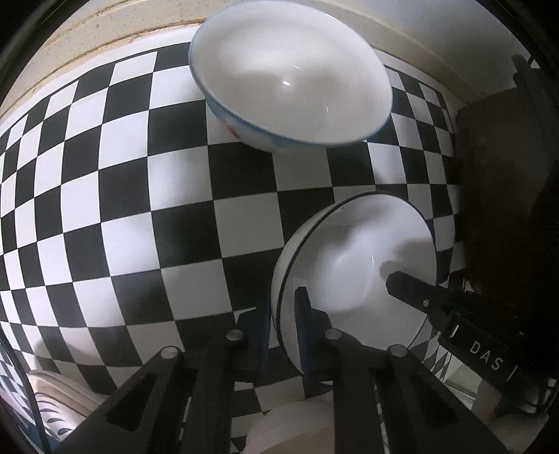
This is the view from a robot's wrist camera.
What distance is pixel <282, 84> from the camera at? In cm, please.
14.4cm
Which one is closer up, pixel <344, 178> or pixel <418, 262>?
pixel <418, 262>
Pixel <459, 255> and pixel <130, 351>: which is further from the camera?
pixel <459, 255>
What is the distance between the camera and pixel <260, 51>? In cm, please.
13.0cm
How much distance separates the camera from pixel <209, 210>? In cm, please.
14.1cm
